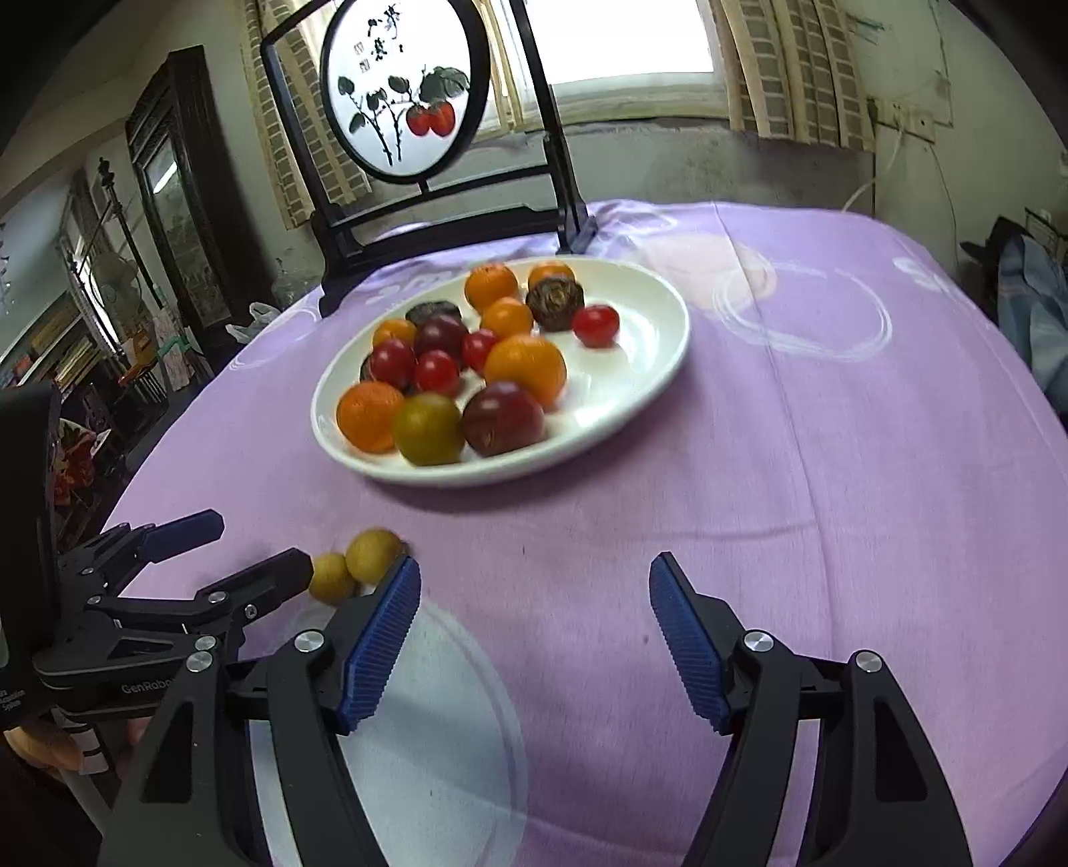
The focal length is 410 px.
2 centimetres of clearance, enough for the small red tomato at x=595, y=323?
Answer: no
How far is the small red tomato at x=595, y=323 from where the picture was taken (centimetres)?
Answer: 25.0 centimetres
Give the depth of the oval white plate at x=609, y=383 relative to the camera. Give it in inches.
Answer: 9.3 inches
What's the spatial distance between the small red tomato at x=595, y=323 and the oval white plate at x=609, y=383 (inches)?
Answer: 1.7 inches
